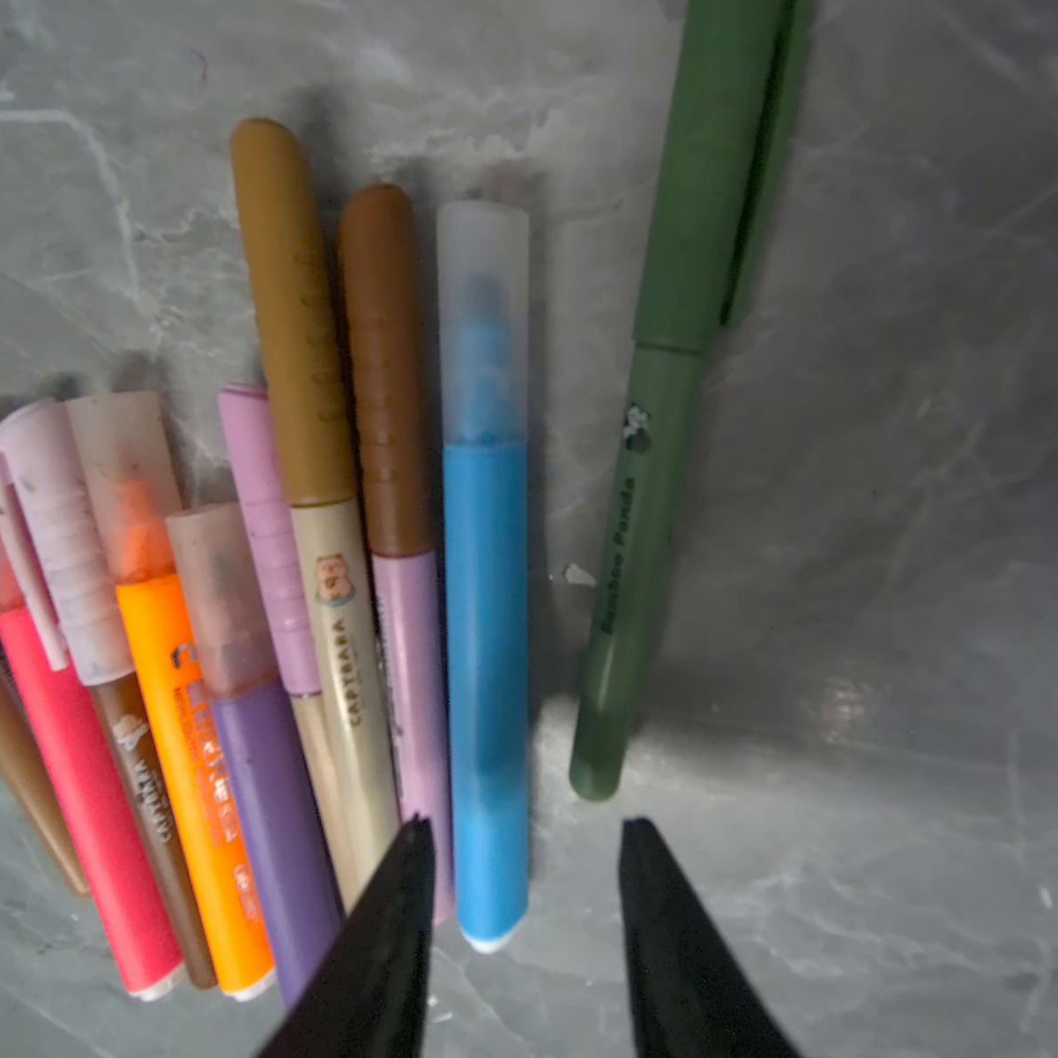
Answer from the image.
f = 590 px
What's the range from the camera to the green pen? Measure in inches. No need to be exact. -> 3 inches
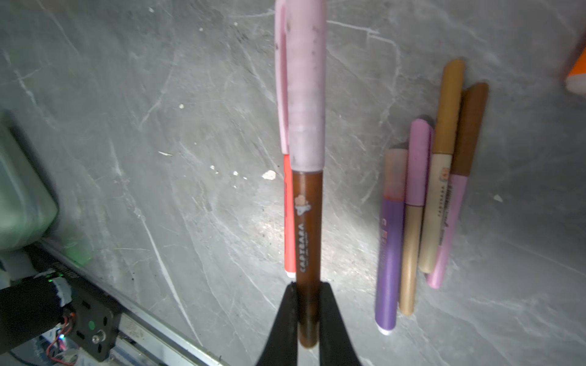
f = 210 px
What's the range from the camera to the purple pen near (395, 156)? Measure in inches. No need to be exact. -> 6 inches
